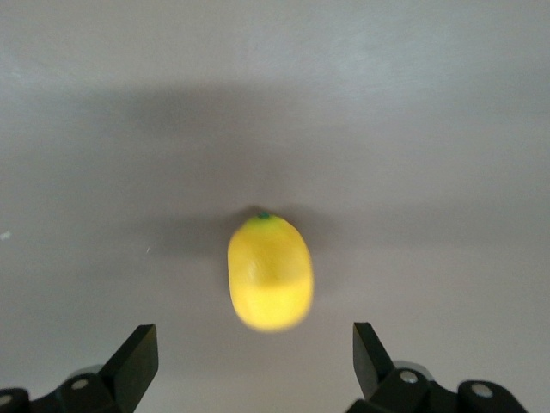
Give the depth of the lemon relative to the camera. (in mm) Approx. 223 mm
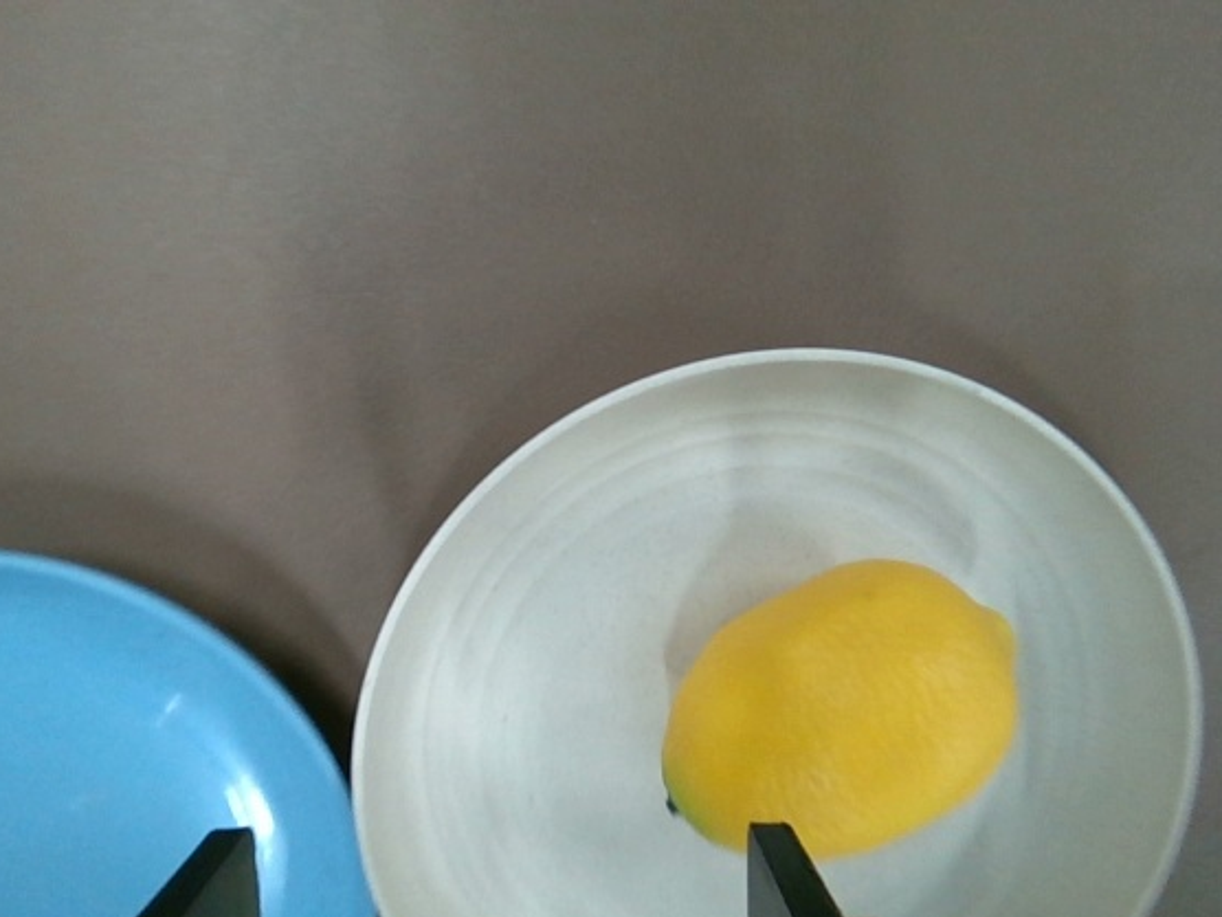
Give the depth of the lemon relative to the camera. (in mm) Approx. 180 mm
